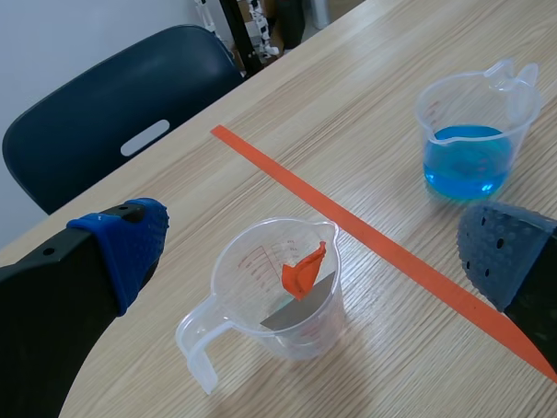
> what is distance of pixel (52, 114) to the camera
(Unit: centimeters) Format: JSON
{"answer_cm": 61.1}
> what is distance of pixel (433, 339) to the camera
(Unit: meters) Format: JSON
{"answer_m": 0.273}
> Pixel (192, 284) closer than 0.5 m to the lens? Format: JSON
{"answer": true}
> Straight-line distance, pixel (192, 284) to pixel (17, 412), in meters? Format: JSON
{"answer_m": 0.309}
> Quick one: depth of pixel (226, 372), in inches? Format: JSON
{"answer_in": 11.8}
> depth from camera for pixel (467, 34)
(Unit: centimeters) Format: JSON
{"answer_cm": 53.0}
